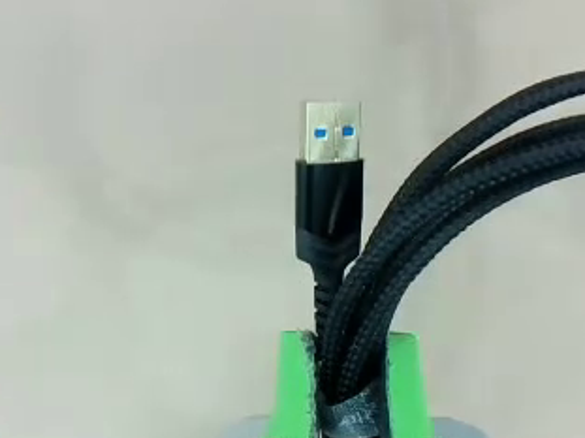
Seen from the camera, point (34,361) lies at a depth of 0.280 m.
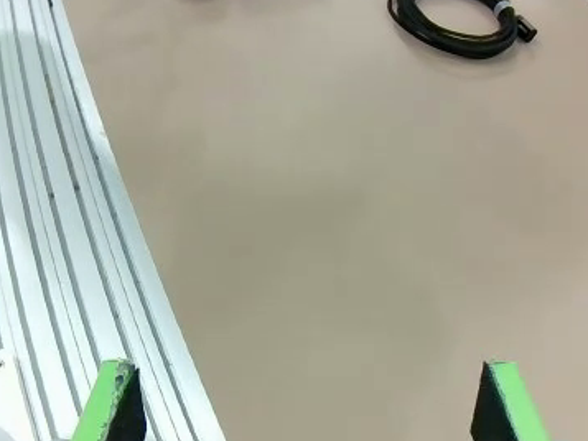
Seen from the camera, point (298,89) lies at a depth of 0.519 m.
